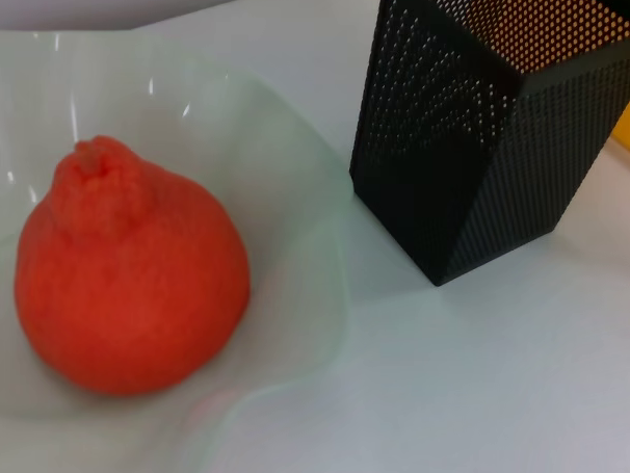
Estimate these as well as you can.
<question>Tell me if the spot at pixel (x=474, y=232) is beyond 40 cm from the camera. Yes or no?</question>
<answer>No</answer>
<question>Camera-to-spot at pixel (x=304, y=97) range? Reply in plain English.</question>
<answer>From the viewpoint of this photo, the spot at pixel (x=304, y=97) is 35.1 cm away.</answer>
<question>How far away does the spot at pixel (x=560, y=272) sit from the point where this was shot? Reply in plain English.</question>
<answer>Looking through the camera, the spot at pixel (x=560, y=272) is about 28.9 cm away.</answer>
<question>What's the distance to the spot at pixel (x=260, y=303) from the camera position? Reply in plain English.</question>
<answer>The distance from the camera to the spot at pixel (x=260, y=303) is 23.8 cm.</answer>
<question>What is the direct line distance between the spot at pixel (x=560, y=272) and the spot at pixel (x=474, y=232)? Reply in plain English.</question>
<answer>From the spot at pixel (x=560, y=272) to the spot at pixel (x=474, y=232) it is 5.9 cm.</answer>
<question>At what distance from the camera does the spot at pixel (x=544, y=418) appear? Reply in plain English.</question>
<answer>In camera coordinates, the spot at pixel (x=544, y=418) has a depth of 24.3 cm.</answer>
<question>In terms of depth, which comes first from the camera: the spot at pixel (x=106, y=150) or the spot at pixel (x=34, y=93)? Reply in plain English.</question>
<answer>Looking at the spot at pixel (x=106, y=150) and the spot at pixel (x=34, y=93), the camera sits closer to the spot at pixel (x=106, y=150).</answer>
